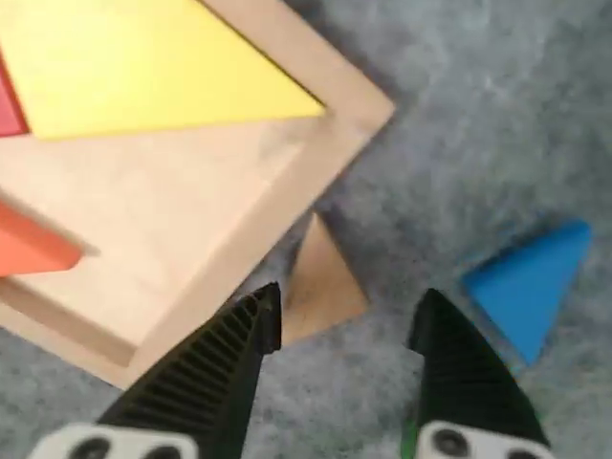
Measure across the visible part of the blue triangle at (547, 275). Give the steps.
Real size ≈ 3.4 cm
Endpoints: (494, 323), (590, 238)
Apparent size = √((590 - 494)² + (323 - 238)²) = 128 px
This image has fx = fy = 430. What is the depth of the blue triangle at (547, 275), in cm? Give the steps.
Distance = focal length · real size / apparent size = 430 · 3.4 / 128 = 11.4 cm
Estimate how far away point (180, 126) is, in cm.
10.2
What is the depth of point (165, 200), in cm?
11.7
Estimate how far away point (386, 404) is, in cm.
15.3
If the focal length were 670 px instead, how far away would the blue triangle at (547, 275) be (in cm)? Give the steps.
Distance = focal length · real size / apparent size = 670 · 3.4 / 128 = 17.8 cm
